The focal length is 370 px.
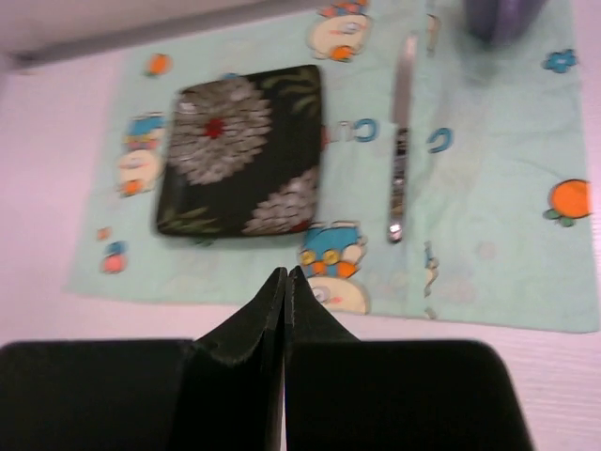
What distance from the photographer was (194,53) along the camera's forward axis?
50.1 cm

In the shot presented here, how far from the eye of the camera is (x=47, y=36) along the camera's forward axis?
1.981ft

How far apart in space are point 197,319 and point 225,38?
36.1cm

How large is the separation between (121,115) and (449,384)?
577 millimetres

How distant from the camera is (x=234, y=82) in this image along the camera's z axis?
0.43 m

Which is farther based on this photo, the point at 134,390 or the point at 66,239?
the point at 66,239

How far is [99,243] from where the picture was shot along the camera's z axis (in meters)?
0.46

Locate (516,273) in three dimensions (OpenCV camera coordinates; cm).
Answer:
(17.6, 3.7, 30.1)

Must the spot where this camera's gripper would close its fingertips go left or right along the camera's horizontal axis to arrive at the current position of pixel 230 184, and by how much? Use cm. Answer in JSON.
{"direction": "left", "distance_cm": 7.4}

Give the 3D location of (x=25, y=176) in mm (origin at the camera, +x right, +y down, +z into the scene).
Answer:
(-414, -78, 548)

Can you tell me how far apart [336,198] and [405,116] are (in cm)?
10.7

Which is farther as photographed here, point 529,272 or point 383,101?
point 383,101

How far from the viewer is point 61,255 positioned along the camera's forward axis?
0.48m

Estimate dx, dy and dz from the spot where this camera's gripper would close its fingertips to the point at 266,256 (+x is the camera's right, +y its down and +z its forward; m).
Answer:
(-0.032, 0.009, 0.231)

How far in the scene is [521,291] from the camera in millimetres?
297

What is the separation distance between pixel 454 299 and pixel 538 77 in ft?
0.72

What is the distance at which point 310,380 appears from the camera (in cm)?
3.2

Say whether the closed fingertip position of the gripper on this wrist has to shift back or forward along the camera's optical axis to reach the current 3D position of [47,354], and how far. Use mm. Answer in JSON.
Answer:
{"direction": "back", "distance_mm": 116}

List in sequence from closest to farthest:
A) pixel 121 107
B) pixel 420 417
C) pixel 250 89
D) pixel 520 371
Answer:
pixel 420 417, pixel 520 371, pixel 250 89, pixel 121 107

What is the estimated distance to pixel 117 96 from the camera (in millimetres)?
529

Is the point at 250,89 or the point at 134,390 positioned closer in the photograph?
the point at 134,390

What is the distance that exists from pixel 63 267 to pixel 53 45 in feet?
1.34

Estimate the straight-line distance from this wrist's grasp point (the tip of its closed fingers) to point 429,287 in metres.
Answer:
0.21

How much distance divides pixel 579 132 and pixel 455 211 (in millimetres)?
124

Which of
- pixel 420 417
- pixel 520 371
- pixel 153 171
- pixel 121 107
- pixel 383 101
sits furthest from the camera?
pixel 121 107

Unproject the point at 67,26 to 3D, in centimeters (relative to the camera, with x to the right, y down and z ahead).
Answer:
(-37.3, -31.9, 58.1)

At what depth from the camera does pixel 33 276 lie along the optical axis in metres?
0.48
